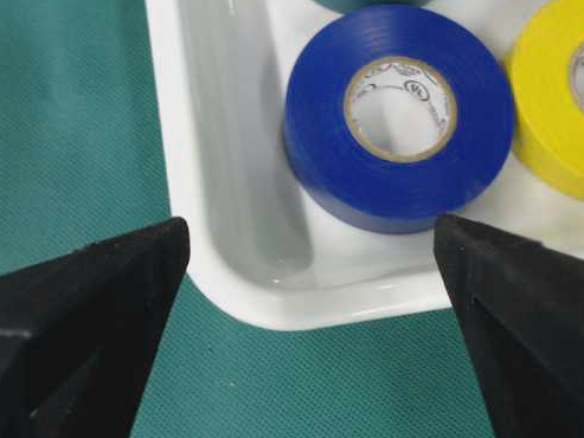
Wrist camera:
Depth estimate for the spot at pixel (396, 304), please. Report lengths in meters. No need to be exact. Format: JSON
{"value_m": 0.20}
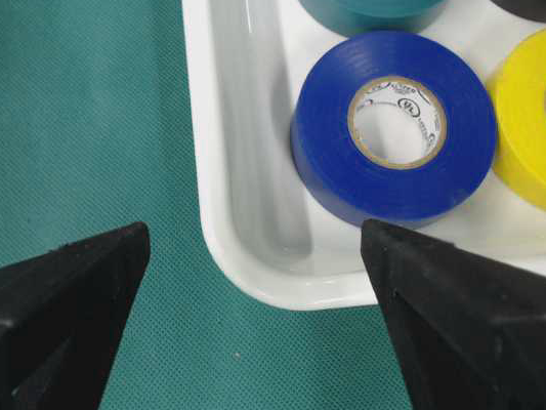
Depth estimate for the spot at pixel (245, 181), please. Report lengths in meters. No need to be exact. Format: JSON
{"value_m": 0.24}
